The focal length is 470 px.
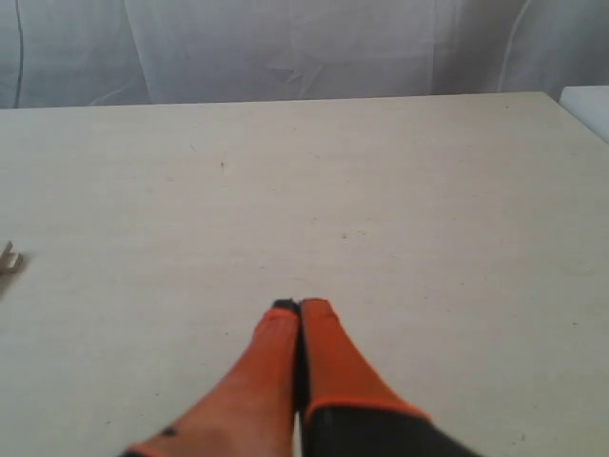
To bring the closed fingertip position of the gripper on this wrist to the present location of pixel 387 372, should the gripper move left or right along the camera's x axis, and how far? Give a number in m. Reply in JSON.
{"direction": "right", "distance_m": 0.055}

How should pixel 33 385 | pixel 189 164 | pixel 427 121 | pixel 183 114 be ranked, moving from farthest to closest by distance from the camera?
pixel 183 114 → pixel 427 121 → pixel 189 164 → pixel 33 385

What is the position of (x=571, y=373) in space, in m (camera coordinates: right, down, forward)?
(0.169, 0.104, 0.299)

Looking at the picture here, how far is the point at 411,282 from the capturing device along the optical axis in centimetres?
36.8

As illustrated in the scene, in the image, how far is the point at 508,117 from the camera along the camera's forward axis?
0.59 m

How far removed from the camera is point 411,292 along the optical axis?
0.36 m

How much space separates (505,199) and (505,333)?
16.6 cm

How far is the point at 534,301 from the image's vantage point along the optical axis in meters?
0.35

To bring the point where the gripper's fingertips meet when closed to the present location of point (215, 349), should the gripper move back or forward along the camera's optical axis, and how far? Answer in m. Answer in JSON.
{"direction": "forward", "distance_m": 0.202}

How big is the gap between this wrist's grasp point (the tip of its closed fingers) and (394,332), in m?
0.23

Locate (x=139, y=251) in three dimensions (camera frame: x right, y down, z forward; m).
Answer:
(-0.142, 0.037, 0.408)

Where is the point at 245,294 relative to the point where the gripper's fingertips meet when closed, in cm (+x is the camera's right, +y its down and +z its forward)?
(-4.4, 3.4, 24.2)

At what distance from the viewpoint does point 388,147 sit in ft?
1.78

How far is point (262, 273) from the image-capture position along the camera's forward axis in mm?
380

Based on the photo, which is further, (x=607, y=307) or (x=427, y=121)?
(x=427, y=121)

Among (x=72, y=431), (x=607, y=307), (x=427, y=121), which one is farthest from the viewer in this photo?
(x=427, y=121)

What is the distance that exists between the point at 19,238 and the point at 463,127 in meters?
0.49

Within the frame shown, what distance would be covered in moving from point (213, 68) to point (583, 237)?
565mm

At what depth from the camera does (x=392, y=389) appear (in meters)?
0.29

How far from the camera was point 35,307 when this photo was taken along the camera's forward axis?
0.36 m

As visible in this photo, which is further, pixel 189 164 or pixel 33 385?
pixel 189 164

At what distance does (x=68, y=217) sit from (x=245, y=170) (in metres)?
0.18

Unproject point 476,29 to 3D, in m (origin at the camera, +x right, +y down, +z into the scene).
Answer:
(0.253, -0.262, 0.692)

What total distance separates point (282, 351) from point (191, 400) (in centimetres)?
23.3

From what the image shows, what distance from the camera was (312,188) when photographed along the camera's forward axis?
18.80 inches

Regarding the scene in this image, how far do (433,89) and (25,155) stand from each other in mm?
581

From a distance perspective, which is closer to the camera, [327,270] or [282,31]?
[327,270]
